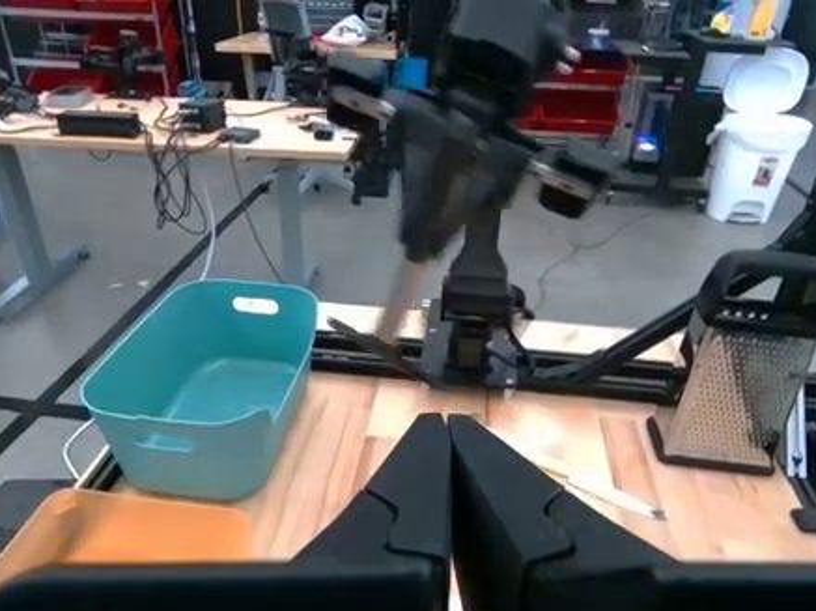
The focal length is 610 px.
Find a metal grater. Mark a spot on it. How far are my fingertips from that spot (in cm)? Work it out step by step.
Where the fingertips would meet: at (447, 447), depth ~ 11.0 cm
Metal grater: at (753, 337), depth ~ 59.8 cm
Ahead = object depth - fingertip depth = 59.8 - 11.0 = 48.8 cm
Right of the fingertips ~ 35.0 cm
Down from the fingertips ~ -2.4 cm
Total distance = sqrt(ahead**2 + right**2 + down**2) = sqrt(48.8**2 + 35.0**2 + (-2.4)**2) = 60.1 cm
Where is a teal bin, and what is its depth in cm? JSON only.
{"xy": [193, 391], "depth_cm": 76.6}
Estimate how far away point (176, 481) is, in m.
0.595
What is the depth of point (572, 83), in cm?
401.5
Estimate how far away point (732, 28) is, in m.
3.311
